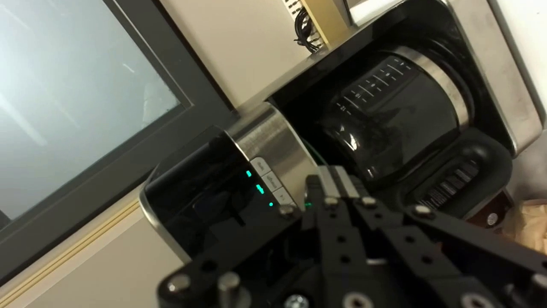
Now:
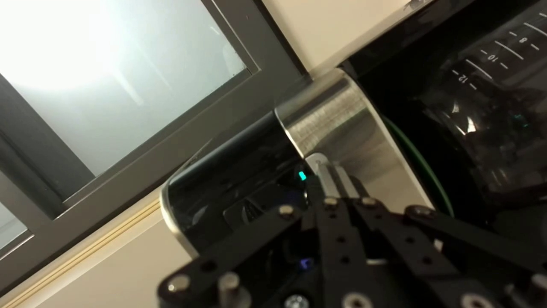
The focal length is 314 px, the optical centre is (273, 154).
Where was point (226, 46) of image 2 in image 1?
[159, 85]
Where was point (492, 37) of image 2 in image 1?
[356, 82]
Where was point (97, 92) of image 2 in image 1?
[19, 128]
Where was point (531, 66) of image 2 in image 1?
[382, 100]
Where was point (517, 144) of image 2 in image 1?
[378, 148]
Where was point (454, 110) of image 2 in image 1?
[341, 129]
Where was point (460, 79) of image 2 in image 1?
[341, 108]
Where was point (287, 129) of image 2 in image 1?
[236, 142]
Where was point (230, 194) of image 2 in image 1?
[196, 192]
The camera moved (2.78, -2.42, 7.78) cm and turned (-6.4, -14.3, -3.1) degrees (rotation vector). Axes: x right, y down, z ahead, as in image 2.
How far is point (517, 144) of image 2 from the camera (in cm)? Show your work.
In image 1: (378, 148)
Lens distortion: small
With the camera's turn undone = (378, 148) rotated by (6.4, 14.3, 3.1) degrees = (478, 118)
Disparity in x = 478 - 517 = -39 px
Pixels from centre = 478 - 273 = 205 px
Depth = (focal length * move right - pixels from centre * move ahead) / disparity = (314 * 2.78 - 205 * 7.78) / (-39) = (872.92 - 1594.9) / (-39) = -721.98 / (-39) = 18.5 cm
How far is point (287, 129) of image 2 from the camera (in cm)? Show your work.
In image 1: (236, 142)
Lens distortion: small
With the camera's turn undone = (236, 142) rotated by (6.4, 14.3, 3.1) degrees = (317, 106)
Disparity in x = 317 - 287 = 30 px
Pixels from centre = 317 - 273 = 44 px
Depth = (focal length * move right - pixels from centre * move ahead) / disparity = (314 * 2.78 - 44 * 7.78) / 30 = (872.92 - 342.32) / 30 = 530.6 / 30 = 17.7 cm
